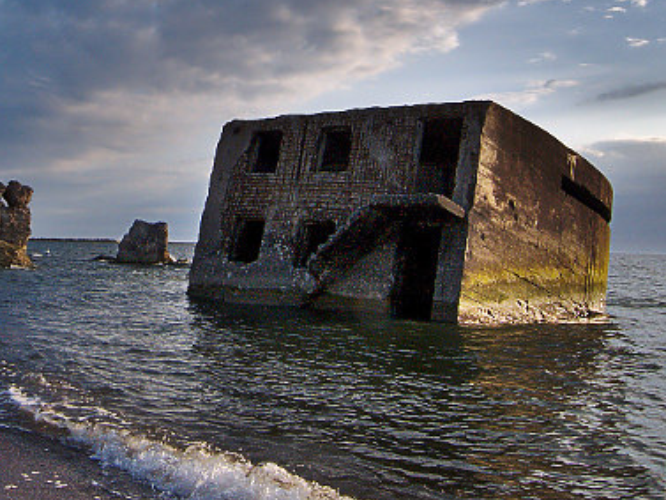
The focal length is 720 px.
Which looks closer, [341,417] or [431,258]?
[341,417]

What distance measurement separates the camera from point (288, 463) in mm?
6677

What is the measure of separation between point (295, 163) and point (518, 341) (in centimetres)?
771

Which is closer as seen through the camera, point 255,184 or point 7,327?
point 7,327

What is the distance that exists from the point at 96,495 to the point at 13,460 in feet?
3.68

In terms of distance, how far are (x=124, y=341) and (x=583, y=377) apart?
8.08 m

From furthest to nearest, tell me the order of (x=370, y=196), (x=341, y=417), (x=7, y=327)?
(x=370, y=196) > (x=7, y=327) > (x=341, y=417)

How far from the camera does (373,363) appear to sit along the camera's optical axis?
42.0 feet

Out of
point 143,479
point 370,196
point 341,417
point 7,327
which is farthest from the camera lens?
point 370,196

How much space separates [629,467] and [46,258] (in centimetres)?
6873

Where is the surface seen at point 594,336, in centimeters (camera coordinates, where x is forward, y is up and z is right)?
(1933, -195, 594)

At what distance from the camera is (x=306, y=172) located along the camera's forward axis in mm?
20736

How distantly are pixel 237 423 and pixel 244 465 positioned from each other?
1.85 m

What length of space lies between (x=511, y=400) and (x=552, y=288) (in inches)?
464

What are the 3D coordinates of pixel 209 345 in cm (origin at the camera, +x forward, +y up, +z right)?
(1415, -184, -249)

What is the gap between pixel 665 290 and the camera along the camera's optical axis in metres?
44.9

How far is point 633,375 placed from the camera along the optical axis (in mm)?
13386

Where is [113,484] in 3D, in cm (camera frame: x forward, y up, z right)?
(578, -188, -178)

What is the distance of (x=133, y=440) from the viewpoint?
6.83 metres

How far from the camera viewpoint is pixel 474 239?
18.3 metres

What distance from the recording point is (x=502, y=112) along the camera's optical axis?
744 inches

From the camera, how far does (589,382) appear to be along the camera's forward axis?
12.4 metres

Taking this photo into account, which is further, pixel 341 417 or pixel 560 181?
pixel 560 181
